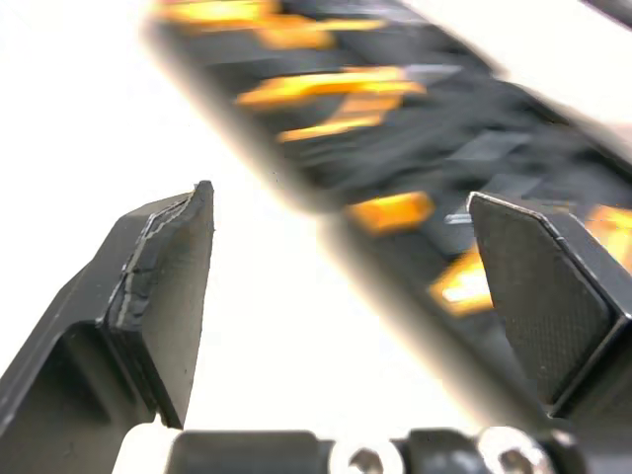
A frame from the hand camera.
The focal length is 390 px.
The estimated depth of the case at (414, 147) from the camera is 201 mm.
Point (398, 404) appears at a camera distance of 139 mm.
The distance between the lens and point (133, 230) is 67 mm.
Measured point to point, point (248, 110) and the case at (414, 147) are 88 mm apart.
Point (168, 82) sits 225 mm from the camera.
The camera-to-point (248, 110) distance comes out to 201 mm.
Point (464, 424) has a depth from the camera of 139 mm.
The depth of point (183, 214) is 75 mm.
